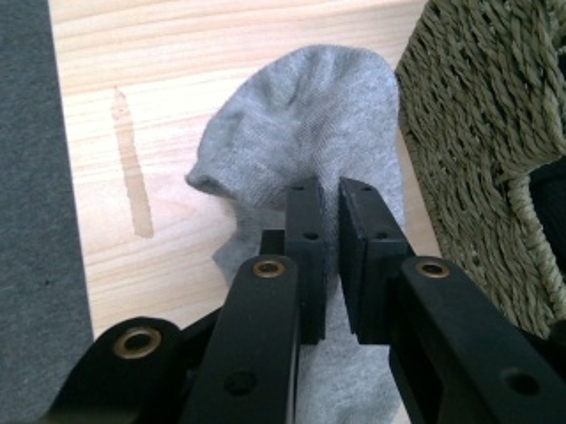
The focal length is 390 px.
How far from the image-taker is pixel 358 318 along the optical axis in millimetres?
87

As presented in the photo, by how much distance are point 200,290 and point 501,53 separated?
0.168m

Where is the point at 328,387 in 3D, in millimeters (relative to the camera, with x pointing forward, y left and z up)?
(117, -14, -54)

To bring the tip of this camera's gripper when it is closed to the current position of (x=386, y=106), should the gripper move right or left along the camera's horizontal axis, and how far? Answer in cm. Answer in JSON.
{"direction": "right", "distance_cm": 2.0}

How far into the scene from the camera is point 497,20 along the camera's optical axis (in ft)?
0.425

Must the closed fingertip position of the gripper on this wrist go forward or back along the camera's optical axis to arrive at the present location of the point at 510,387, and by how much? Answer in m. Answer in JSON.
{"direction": "back", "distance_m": 0.061}

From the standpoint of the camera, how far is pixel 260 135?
0.439 ft

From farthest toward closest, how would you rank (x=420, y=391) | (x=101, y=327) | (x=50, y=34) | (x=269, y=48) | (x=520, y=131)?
(x=50, y=34) → (x=269, y=48) → (x=101, y=327) → (x=520, y=131) → (x=420, y=391)

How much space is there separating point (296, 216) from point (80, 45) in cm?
20.8

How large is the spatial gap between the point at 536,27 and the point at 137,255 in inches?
7.66

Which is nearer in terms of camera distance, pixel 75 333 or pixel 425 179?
pixel 425 179

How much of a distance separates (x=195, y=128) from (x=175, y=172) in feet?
0.092

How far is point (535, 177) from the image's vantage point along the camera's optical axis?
0.184 metres

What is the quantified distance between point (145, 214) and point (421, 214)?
0.150m

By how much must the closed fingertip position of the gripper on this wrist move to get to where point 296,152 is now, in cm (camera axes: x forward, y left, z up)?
(2.2, 1.1, 2.3)

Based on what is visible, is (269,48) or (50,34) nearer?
(269,48)

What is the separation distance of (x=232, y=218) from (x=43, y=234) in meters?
0.818

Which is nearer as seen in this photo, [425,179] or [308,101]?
[308,101]

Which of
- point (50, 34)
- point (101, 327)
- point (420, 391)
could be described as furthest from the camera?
point (50, 34)

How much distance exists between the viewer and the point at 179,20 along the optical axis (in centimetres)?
23.7

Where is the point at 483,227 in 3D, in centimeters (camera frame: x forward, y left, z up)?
(16.5, -8.9, -0.7)

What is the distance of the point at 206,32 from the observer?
23.6 cm

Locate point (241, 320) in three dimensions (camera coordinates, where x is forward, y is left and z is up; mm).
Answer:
(62, 7, -18)

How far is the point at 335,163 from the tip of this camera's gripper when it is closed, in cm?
2.1

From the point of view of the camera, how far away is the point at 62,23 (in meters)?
0.234

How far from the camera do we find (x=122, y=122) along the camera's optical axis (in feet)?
0.720

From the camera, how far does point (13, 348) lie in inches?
31.52
